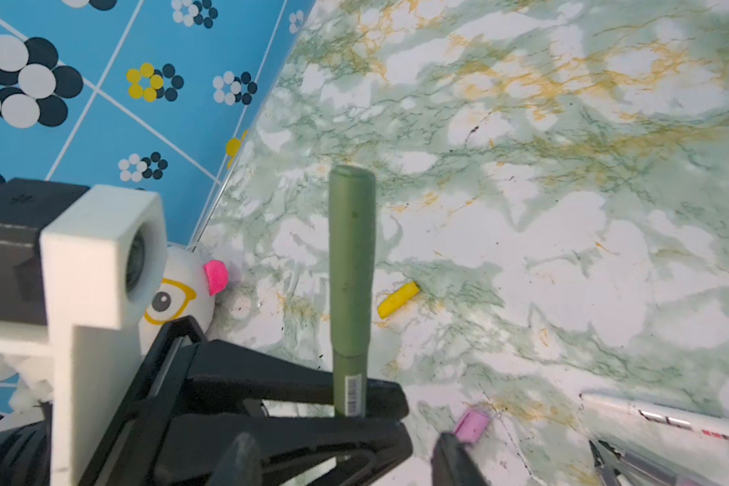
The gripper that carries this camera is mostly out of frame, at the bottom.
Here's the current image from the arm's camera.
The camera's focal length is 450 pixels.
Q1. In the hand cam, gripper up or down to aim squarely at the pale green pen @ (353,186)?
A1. up

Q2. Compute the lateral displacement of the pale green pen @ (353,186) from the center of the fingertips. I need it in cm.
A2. 0.5 right

